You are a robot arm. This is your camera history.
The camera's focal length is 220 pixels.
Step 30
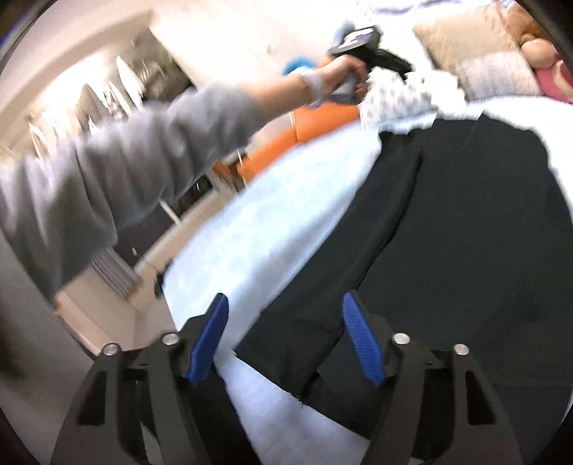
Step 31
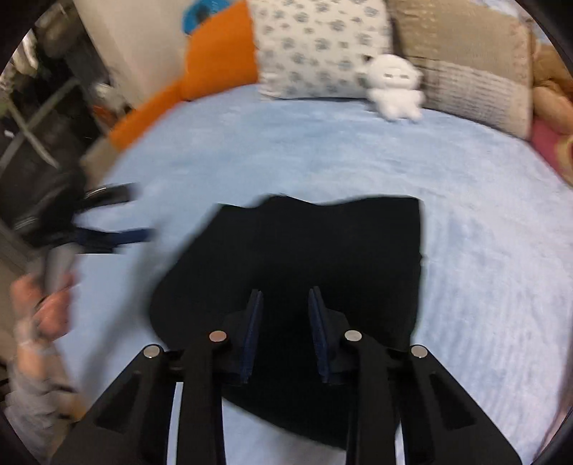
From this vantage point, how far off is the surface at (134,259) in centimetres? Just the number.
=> 38.2
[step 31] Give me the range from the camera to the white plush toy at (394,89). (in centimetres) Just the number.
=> 36.2
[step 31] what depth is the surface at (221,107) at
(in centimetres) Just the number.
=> 65.6
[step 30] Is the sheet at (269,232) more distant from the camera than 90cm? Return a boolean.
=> False
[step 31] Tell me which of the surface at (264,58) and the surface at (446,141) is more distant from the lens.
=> surface at (264,58)
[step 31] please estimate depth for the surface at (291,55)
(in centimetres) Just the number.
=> 42.1
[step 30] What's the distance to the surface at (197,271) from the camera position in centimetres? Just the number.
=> 66.2
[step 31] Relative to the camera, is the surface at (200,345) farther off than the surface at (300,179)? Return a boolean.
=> False
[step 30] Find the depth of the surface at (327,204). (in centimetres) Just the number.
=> 48.8
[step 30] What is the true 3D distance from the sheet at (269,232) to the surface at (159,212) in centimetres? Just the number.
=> 242.7
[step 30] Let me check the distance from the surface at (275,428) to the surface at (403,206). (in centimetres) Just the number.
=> 31.4
